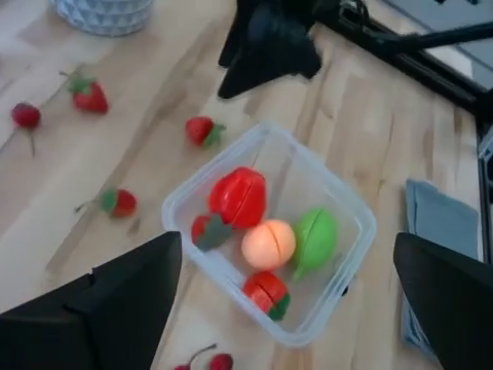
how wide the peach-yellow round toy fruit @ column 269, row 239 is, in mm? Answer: 52
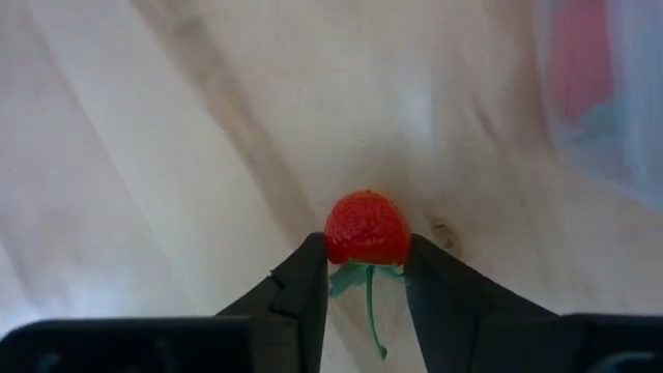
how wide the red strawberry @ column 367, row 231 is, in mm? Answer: 24
